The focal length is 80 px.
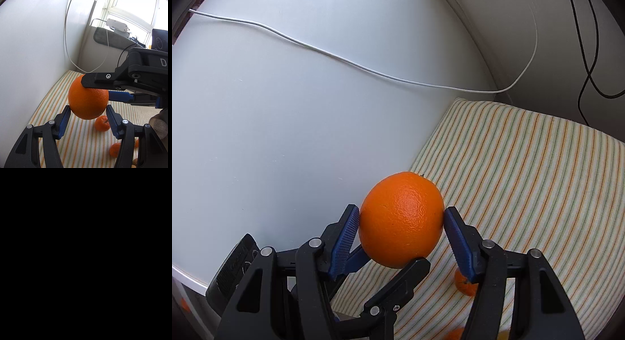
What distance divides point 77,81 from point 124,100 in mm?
94

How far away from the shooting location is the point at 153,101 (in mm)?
95

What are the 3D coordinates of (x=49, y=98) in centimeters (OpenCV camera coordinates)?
(-9.2, 3.8, 19.4)

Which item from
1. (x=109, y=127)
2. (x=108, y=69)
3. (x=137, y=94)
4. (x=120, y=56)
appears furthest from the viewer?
(x=108, y=69)

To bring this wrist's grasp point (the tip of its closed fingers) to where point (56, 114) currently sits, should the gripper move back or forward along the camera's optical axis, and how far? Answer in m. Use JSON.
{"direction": "forward", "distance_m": 0.037}

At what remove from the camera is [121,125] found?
69 millimetres

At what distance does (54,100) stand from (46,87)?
39 mm

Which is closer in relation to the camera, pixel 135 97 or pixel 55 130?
pixel 55 130

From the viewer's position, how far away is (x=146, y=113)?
0.22m

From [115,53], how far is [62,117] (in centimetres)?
38.3

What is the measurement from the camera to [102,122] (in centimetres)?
15.2

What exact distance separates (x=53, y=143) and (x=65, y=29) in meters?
0.23

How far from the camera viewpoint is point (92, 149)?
11.8 cm

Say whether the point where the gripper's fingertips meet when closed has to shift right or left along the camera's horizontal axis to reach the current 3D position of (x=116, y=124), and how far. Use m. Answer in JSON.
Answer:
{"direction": "right", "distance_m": 0.027}

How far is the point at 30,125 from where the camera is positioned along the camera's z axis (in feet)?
0.21

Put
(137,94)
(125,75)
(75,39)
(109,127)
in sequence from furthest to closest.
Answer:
(75,39) > (109,127) > (137,94) > (125,75)

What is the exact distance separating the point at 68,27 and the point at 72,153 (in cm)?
29.5

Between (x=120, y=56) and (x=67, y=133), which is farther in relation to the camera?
(x=120, y=56)

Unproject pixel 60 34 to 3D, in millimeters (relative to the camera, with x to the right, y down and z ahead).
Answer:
(-59, -119, 161)

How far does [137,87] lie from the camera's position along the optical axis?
67mm

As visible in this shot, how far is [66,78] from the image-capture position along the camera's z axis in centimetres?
27.0

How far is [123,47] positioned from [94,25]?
0.19 m

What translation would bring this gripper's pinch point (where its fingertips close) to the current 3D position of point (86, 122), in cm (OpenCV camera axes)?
(-0.3, 5.1, 3.7)

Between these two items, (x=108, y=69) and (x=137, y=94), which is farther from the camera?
(x=108, y=69)

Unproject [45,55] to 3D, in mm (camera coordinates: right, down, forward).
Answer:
(-80, -58, 144)

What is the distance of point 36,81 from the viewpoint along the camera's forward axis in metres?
0.14

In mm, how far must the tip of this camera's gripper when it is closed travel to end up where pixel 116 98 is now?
57
